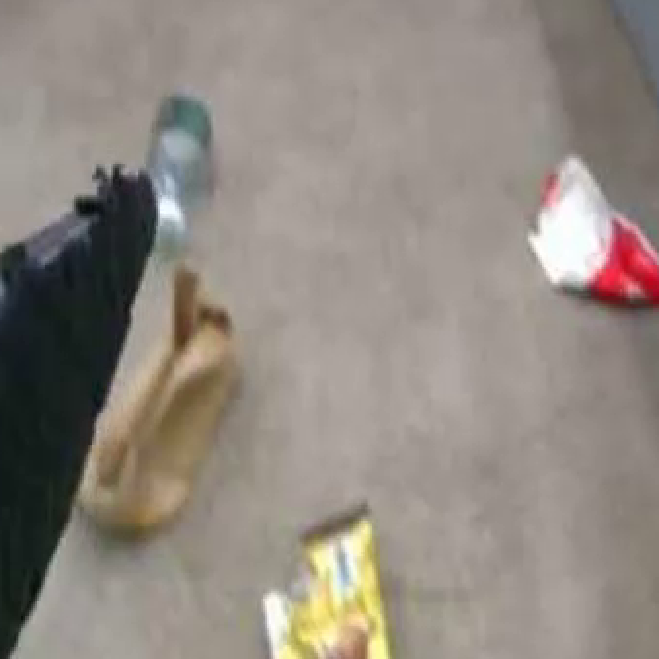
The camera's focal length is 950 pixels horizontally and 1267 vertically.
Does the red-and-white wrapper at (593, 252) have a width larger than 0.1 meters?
nope

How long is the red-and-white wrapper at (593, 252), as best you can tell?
13 centimeters

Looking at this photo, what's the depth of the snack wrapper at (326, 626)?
58 centimeters

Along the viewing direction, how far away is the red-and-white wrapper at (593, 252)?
87 centimeters

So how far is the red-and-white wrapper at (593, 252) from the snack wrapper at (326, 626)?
38 centimeters

